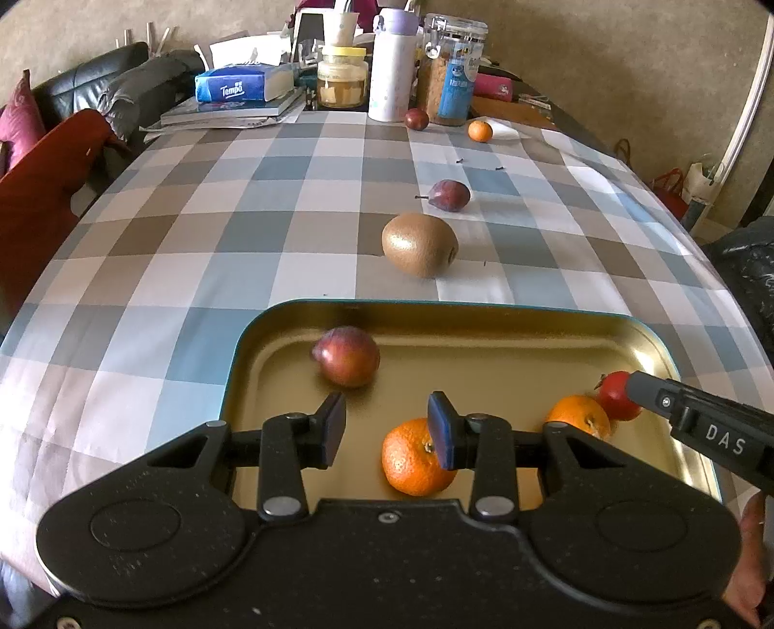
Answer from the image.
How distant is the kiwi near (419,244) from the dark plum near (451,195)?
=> 116 millimetres.
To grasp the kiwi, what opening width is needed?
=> 59 millimetres.
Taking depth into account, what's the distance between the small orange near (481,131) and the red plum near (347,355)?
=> 457 millimetres.
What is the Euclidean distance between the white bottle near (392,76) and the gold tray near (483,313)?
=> 438 millimetres.
